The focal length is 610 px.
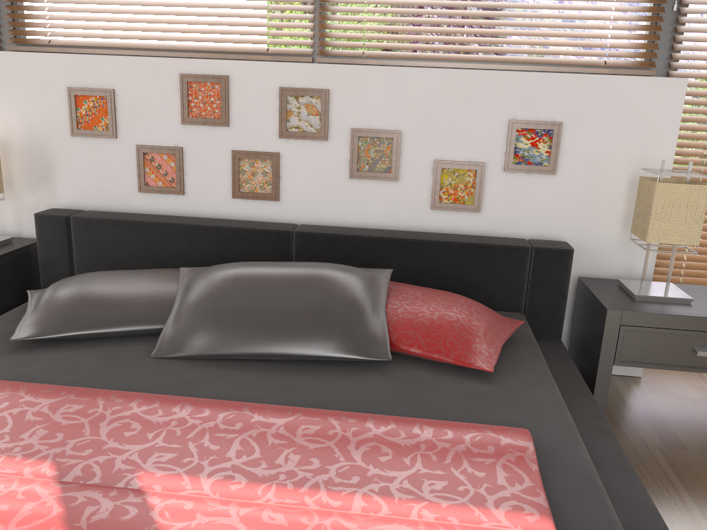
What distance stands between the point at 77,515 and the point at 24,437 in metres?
0.36

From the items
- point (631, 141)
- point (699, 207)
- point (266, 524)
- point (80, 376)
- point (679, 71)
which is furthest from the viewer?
point (679, 71)

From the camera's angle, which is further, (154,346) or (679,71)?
(679,71)

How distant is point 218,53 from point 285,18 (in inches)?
13.7

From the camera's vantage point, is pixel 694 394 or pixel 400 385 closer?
pixel 400 385

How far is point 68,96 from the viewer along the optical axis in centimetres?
253

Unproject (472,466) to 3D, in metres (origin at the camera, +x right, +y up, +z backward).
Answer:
(0.25, -0.43, -1.29)

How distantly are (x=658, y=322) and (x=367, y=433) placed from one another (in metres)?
1.22

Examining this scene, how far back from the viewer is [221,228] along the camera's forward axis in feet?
7.95

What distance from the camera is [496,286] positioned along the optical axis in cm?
236

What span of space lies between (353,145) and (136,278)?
98cm

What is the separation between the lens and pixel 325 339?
1801 millimetres

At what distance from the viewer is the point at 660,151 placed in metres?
2.34

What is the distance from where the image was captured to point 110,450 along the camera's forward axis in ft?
4.25

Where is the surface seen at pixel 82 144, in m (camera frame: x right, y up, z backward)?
(-1.15, 0.51, -2.59)

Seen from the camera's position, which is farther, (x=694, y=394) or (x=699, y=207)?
(x=694, y=394)

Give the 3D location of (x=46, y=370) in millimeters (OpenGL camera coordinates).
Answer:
(-857, -294, -1709)

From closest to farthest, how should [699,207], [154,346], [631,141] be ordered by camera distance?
[154,346]
[699,207]
[631,141]

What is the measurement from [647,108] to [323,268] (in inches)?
54.7

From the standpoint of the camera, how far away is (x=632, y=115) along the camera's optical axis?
2.32m

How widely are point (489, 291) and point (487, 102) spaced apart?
2.40ft

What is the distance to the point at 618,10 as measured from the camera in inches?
97.4

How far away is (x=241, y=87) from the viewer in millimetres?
2456
